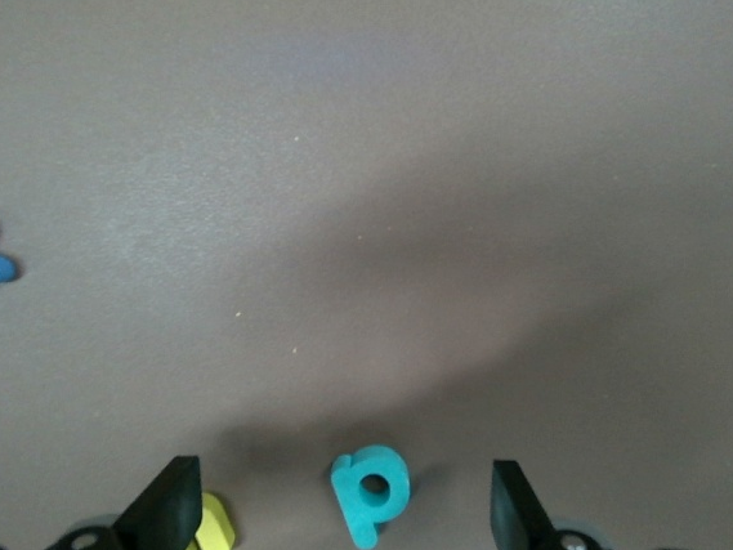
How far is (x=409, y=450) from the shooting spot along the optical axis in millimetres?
169

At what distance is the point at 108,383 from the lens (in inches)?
6.63

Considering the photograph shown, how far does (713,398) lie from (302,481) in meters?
0.145

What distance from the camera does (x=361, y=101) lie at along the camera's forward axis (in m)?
0.158

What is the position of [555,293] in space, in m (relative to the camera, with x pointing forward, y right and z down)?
(0.163, 0.063, 0.006)

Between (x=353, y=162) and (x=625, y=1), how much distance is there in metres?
0.098

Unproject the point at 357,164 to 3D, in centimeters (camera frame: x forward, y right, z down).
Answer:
(16.0, -0.3, -3.5)

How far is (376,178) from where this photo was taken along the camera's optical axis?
6.30 inches

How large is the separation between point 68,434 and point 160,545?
0.232 ft

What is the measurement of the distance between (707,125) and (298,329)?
0.485ft

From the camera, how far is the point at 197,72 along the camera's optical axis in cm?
15.8

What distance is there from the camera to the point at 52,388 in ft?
0.554

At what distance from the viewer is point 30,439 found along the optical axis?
6.72 inches

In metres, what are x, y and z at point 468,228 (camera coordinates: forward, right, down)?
(0.161, 0.033, -0.015)

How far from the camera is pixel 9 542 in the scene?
17.4cm

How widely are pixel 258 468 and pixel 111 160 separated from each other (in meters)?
0.112

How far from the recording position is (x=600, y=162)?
15.8 cm

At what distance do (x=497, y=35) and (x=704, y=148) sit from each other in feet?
0.249
